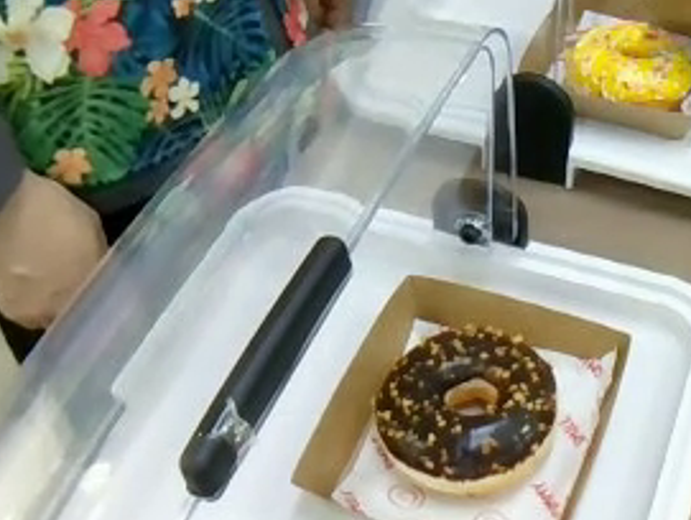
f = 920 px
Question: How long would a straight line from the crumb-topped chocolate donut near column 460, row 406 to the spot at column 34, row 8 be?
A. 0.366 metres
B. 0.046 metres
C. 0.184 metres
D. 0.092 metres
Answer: A

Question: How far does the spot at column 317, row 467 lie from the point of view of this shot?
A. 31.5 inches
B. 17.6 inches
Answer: B

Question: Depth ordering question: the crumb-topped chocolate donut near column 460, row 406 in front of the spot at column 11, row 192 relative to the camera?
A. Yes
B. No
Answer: A

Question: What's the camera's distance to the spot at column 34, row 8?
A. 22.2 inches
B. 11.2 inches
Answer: A

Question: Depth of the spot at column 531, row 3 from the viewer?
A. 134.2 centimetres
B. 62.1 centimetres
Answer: B

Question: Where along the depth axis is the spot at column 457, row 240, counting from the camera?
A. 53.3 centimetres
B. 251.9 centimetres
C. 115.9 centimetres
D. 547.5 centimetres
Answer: A

